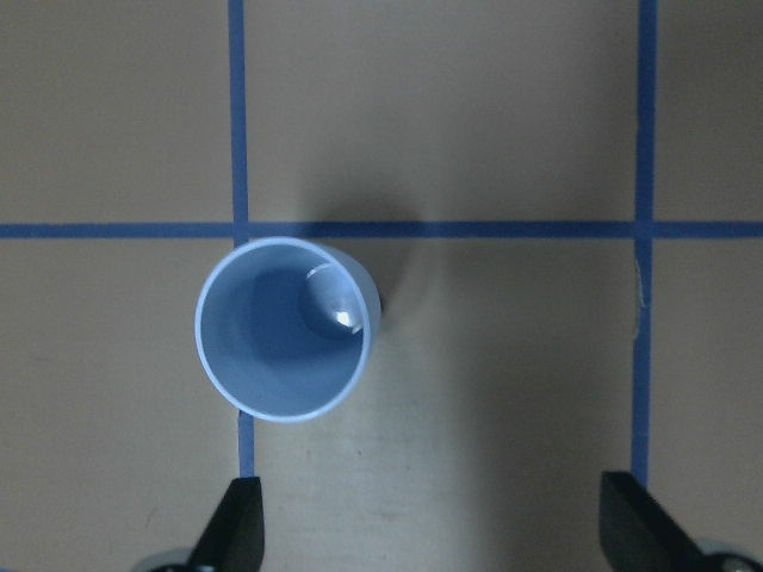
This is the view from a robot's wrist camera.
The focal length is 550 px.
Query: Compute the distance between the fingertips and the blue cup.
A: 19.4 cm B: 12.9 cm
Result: A: 19.4 cm
